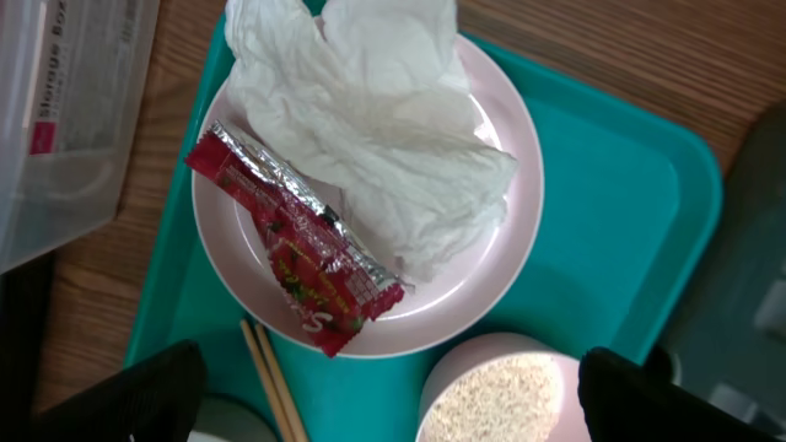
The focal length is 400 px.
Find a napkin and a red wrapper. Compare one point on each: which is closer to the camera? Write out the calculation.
Napkin: at (348, 86), depth ~ 18.9 cm
Red wrapper: at (342, 289), depth ~ 22.5 cm
Depths: 18.9 < 22.5
Closer to the camera: napkin
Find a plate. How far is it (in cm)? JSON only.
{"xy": [451, 301], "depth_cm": 24.0}
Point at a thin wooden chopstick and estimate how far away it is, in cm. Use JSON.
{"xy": [296, 424], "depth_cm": 25.4}
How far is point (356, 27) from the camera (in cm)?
17.9
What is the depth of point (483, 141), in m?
0.222
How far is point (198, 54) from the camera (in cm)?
21.4
